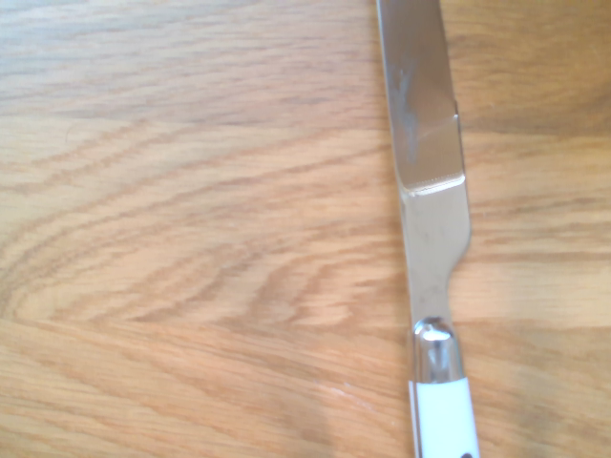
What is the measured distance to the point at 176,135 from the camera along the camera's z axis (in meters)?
0.157

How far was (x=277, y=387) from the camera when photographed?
15.7 cm

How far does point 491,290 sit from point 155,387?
0.094 meters

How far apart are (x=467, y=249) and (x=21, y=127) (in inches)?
4.88

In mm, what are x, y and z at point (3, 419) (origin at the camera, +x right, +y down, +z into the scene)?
(-80, 52, 154)

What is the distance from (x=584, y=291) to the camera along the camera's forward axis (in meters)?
0.160

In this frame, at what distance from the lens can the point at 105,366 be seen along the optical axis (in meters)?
0.155

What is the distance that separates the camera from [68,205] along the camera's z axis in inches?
6.11

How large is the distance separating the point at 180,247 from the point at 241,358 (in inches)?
1.34

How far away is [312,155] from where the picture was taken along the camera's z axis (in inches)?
6.23

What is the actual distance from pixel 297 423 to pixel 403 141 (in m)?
0.082

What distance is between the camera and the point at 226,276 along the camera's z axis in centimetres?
15.7

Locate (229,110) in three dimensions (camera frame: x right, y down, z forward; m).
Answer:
(-0.021, -0.031, 0.157)

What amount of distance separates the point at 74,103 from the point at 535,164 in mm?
126

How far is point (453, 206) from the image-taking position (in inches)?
6.19

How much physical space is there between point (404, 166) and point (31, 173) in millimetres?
99

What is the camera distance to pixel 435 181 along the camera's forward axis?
0.157 metres

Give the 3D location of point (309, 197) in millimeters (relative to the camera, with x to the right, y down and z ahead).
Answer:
(1, -7, 158)
